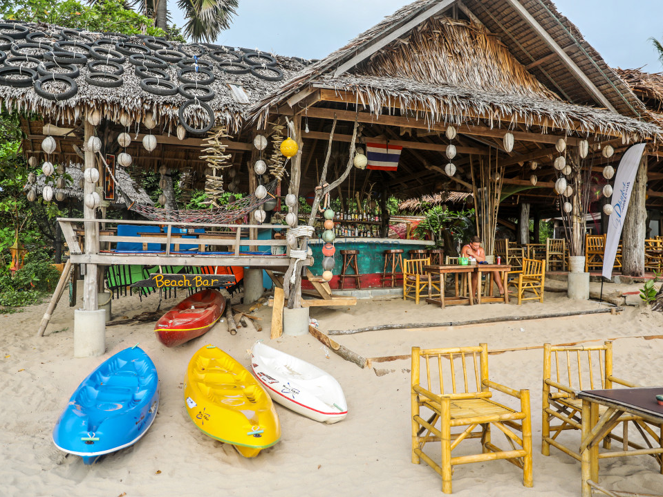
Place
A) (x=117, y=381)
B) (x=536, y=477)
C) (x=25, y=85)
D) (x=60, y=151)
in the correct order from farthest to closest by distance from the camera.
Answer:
(x=60, y=151) > (x=25, y=85) > (x=117, y=381) > (x=536, y=477)

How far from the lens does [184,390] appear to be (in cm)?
527

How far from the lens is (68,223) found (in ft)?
20.0

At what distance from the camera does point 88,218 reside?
6062 mm

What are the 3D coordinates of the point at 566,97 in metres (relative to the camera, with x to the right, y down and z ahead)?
(4.50, -2.90, 8.35)

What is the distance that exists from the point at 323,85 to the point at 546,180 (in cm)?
865

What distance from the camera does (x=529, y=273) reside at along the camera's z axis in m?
8.64

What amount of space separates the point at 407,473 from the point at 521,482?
32.4 inches

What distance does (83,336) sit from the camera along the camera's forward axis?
19.8 ft

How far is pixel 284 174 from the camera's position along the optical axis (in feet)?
25.0

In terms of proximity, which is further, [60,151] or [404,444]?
[60,151]

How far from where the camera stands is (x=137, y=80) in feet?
21.2

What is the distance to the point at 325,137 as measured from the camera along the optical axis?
8.22 metres

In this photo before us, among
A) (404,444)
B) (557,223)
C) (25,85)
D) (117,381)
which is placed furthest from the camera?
(557,223)

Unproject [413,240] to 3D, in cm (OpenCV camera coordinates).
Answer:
(187, -19, 989)

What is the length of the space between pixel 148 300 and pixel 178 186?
457 centimetres

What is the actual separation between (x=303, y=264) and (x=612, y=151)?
229 inches

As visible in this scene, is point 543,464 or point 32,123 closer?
point 543,464

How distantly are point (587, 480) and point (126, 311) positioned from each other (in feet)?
28.6

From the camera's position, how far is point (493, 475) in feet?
10.7

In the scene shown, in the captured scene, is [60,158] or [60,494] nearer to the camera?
[60,494]

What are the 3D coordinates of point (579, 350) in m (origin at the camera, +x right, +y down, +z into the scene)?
(2.01, 0.82, 3.53)

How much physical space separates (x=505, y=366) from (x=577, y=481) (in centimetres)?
251
